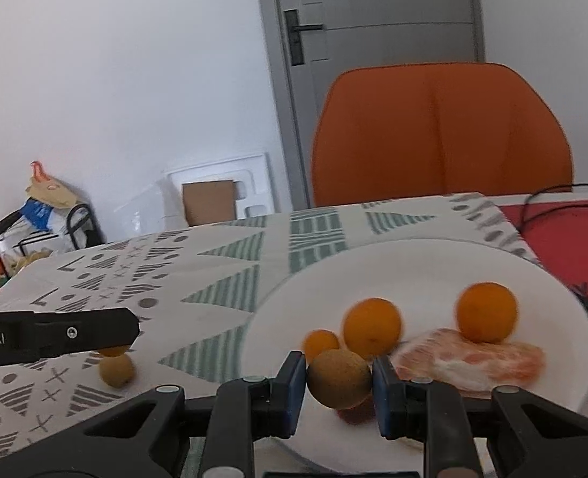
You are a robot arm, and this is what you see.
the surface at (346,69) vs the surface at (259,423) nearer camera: the surface at (259,423)
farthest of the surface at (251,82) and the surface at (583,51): the surface at (251,82)
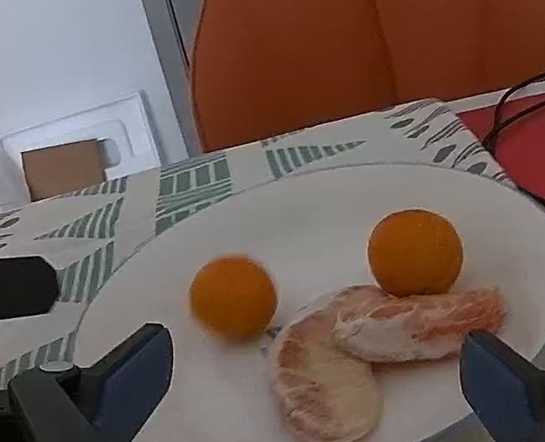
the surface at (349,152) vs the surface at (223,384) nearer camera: the surface at (223,384)
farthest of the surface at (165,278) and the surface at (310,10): the surface at (310,10)
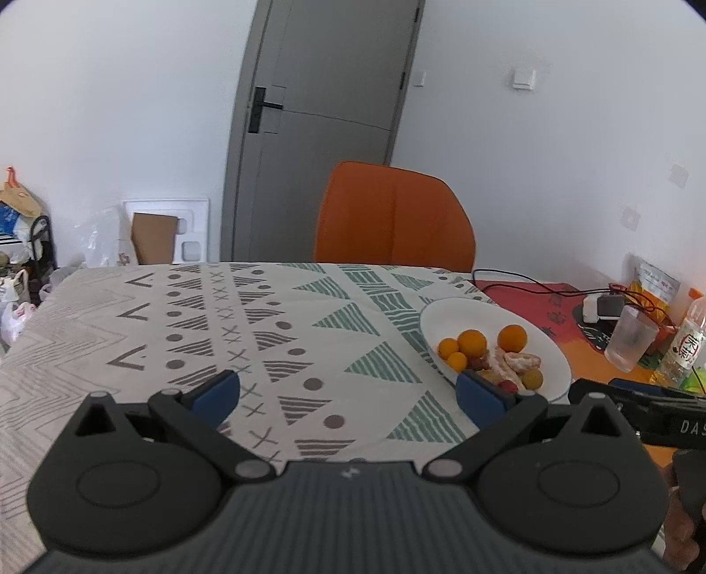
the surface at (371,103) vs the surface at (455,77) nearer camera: the surface at (455,77)
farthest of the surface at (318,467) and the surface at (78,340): the surface at (78,340)
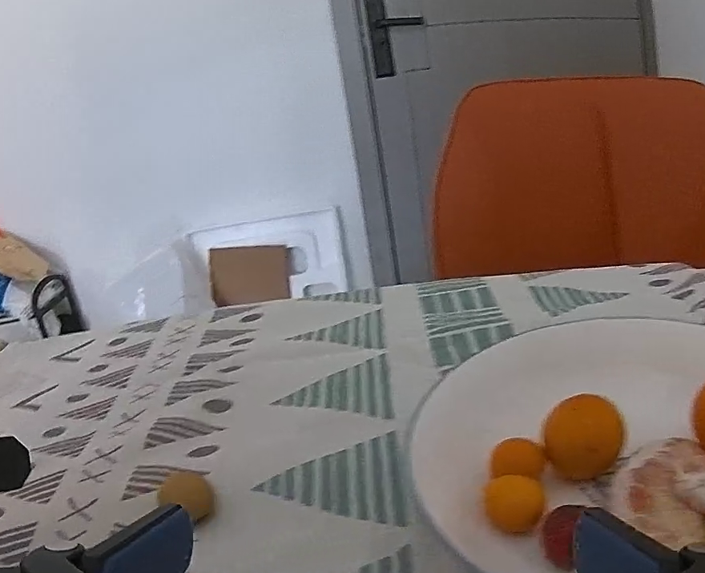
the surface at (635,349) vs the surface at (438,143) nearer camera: the surface at (635,349)
